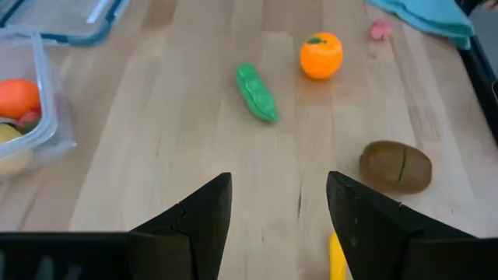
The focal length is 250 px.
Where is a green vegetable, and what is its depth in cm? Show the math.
Pixel: (257, 94)
Opposite edges: (244, 99), (266, 89)
Size in pixels = √((266 − 244)² + (99 − 89)²) = 24 px
Actual size ≈ 2.8 cm
Distance = focal length × actual size / size in pixels = 250 × 2.8 / 24 = 29.2 cm
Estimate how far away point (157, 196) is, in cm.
26.4
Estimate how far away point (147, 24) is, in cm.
38.0
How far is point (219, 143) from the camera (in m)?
0.291
